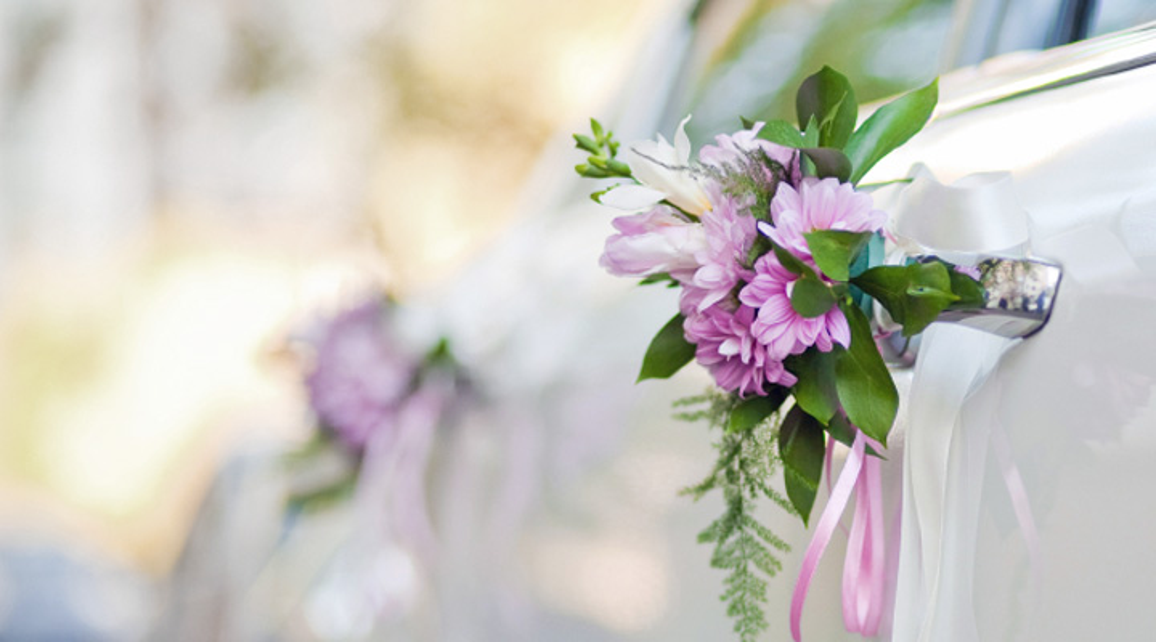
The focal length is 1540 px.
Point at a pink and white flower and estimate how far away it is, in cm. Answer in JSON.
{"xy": [819, 212], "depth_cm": 62.1}
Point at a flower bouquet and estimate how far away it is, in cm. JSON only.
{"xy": [374, 414], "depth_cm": 120.1}
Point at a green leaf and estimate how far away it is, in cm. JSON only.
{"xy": [866, 379], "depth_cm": 62.0}
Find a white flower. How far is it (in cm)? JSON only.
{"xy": [660, 177], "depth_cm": 66.0}
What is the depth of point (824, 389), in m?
0.630
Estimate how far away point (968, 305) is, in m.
0.604
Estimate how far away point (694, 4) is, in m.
1.278
